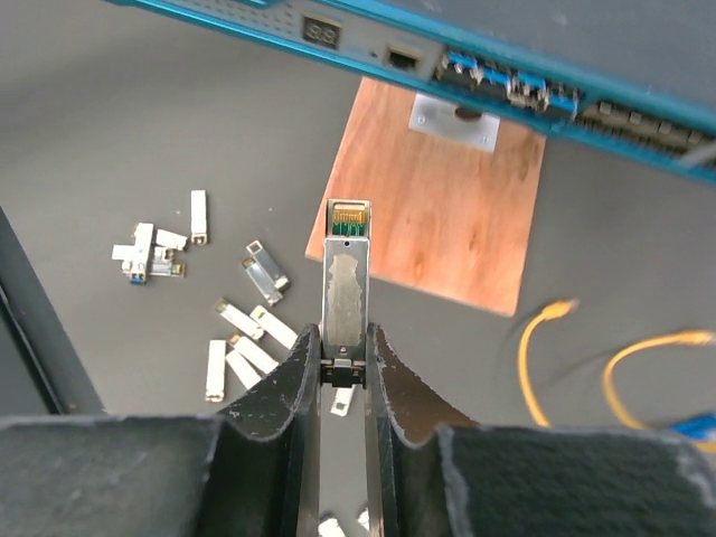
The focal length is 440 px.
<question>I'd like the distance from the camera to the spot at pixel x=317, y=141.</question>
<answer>47.6 centimetres</answer>
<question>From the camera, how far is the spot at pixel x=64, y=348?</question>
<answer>40.6 centimetres</answer>
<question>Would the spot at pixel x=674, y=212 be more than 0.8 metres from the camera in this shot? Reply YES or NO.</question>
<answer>NO</answer>
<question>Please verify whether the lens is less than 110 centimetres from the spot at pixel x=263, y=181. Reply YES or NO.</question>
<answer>YES</answer>
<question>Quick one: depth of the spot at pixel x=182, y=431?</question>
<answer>3.4 centimetres</answer>
